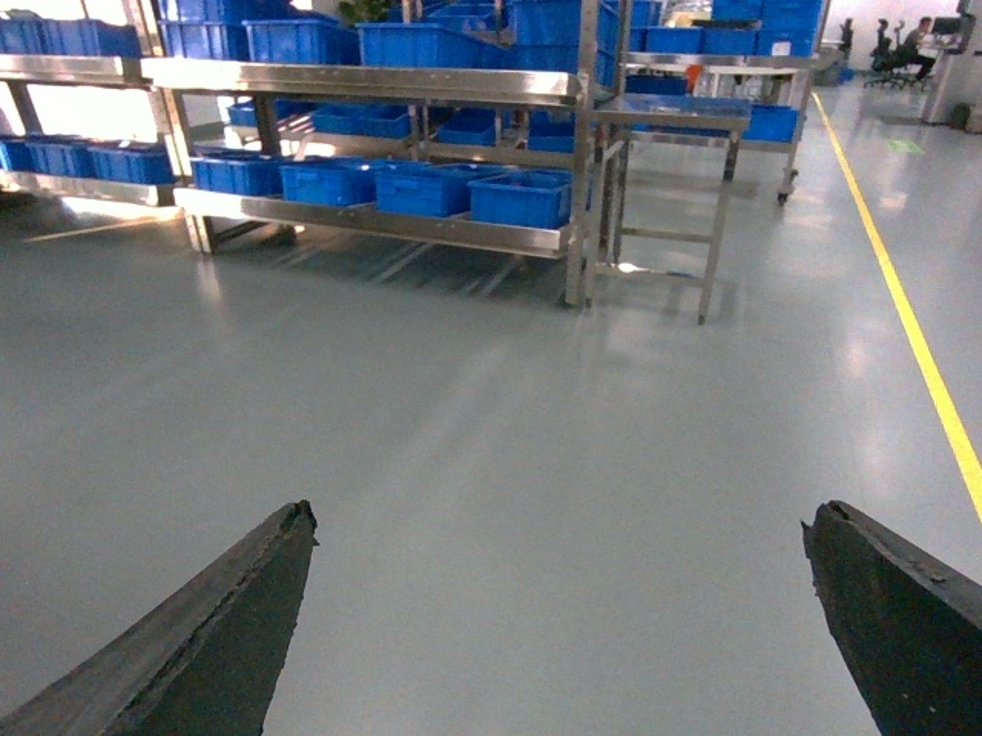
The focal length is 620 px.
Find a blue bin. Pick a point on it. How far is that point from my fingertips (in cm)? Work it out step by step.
Where the fingertips would meet: pixel (554, 521), depth ≈ 10.1 cm
Blue bin: pixel (519, 198), depth ≈ 235.0 cm
Forward = object depth − fingertip depth = 235.0 − 10.1 = 224.9 cm
Right of the fingertips ≈ 6.6 cm
Down from the fingertips ≈ -72.5 cm
Distance = √(forward² + right² + down²) = √(224.9² + 6.6² + (-72.5)²) = 236.4 cm
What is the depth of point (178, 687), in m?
0.064
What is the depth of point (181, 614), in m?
0.072
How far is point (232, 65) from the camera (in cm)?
247.0
